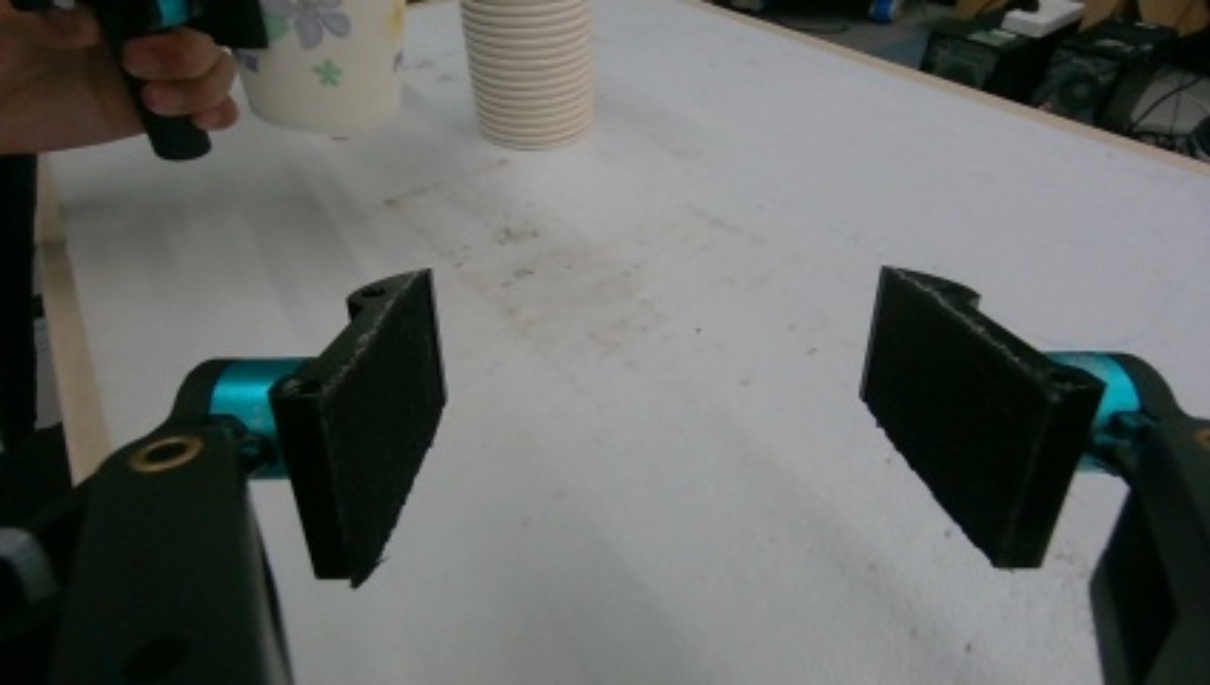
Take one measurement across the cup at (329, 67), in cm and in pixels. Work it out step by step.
Actual size ≈ 4.9 cm
Opposite edges: (241, 67), (400, 67)
Size in the image = 400 - 241 = 159 px
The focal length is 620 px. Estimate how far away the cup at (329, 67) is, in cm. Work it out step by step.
Distance = focal length × actual size / size in the image = 620 × 4.9 / 159 = 19.1 cm
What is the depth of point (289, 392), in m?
0.071
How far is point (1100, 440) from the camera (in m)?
0.076
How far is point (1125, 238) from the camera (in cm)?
28.8
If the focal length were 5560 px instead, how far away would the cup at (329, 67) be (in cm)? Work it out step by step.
Distance = focal length × actual size / size in the image = 5560 × 4.9 / 159 = 171.3 cm
